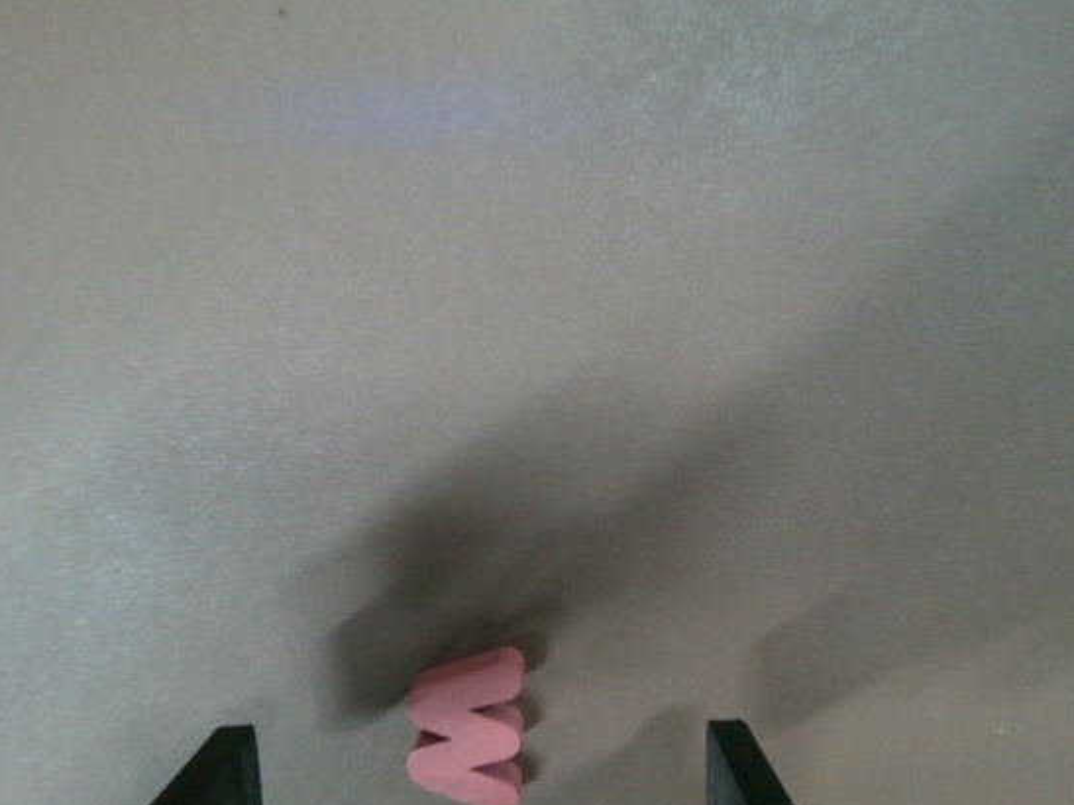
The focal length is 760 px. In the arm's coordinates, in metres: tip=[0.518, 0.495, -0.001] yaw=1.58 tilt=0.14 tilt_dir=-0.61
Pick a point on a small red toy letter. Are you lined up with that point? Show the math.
Small red toy letter: at (466, 717)
Where the gripper would land: (484, 733)
Gap right in the picture ≈ -0.003 m
Gap up in the picture ≈ 0.008 m
Picture right, in the arm's axes = (cos(yaw), sin(yaw)) = (cos(1.58), sin(1.58)) = (-0.009, 1.000)
Picture up, in the arm's axes = (-sin(yaw), cos(yaw)) = (-1.000, -0.009)
Move = gap right × picture right + gap up × picture up = -0.003 × (-0.009, 1.000) + 0.008 × (-1.000, -0.009) = (-0.008, -0.003) m
Goal = tip + move = (0.518, 0.495) + (-0.008, -0.003) = (0.510, 0.492) m
Length of the move = √((-0.008)² + (-0.003)²) = 0.009 m
Lined up (within 0.02 m)? 0.009 < 0.02, so yes
